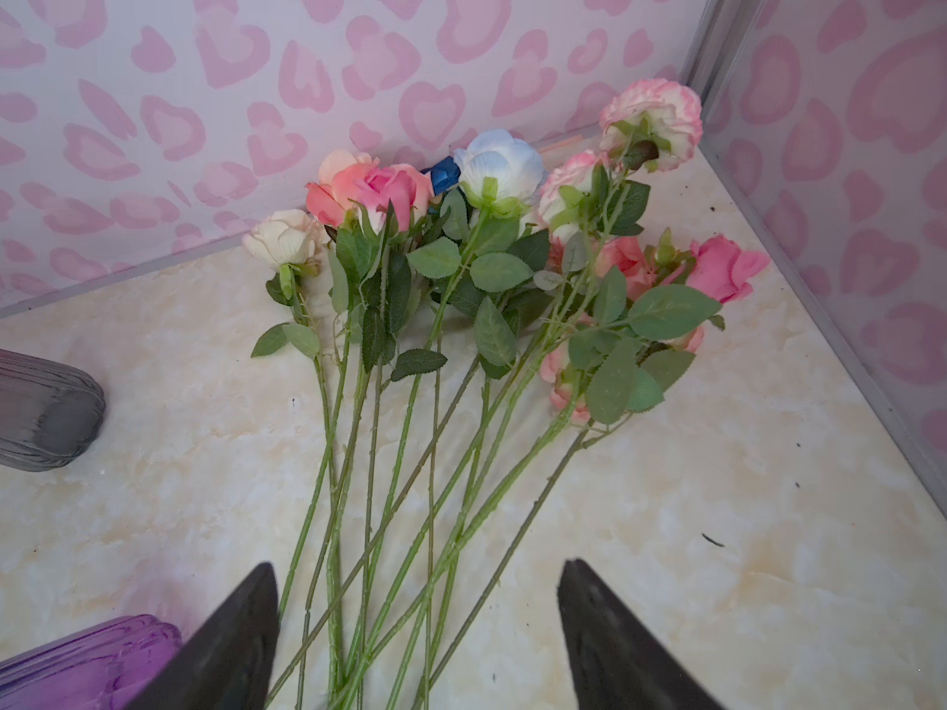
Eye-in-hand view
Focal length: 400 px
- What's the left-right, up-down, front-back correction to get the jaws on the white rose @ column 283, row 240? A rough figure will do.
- 13 centimeters to the left, then 0 centimeters up, then 36 centimeters forward
